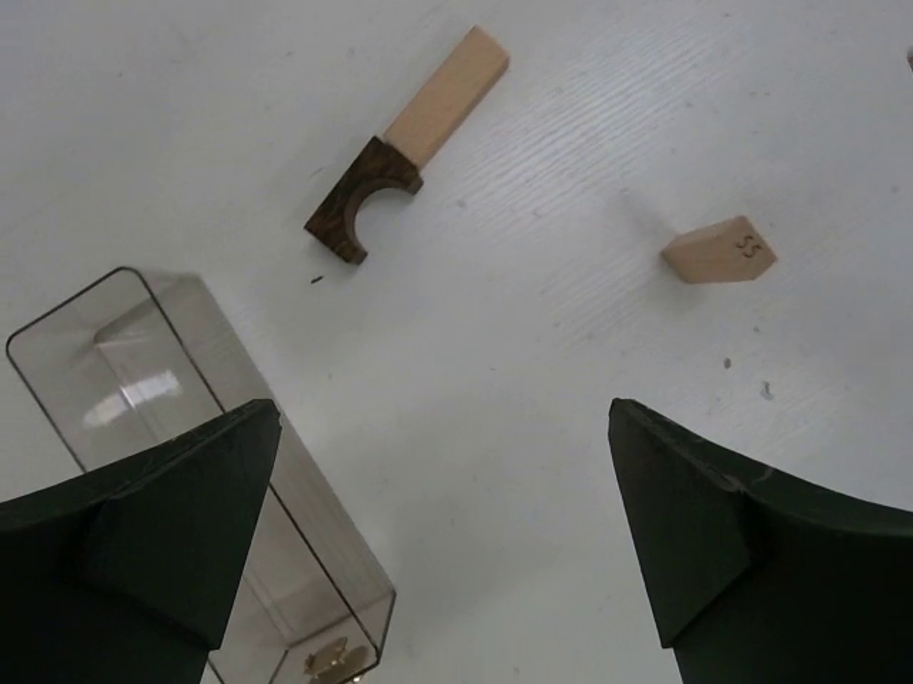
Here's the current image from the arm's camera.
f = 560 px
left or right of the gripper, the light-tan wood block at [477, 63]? right
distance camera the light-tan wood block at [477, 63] approximately 28.8 centimeters
